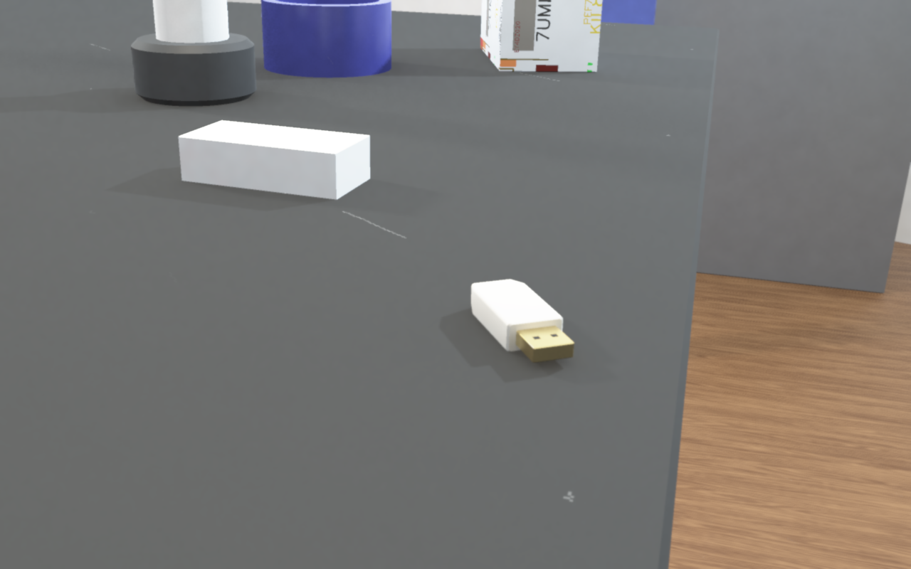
At what distance from the camera does the spot at (191, 149) appear, in millimetres?
412 millimetres
What's the distance between the spot at (850, 70) and the USB stick at (520, 320), in millimetres?
2656 millimetres
Which is at less depth: the spot at (526, 336) or the block at (275, 158)?
the spot at (526, 336)
Next, the distance between the block at (275, 158) and the spot at (526, 336). In millimetres, please.
181 millimetres
At what distance from the camera does the spot at (850, 70) appear, in millimetres?
2629 millimetres
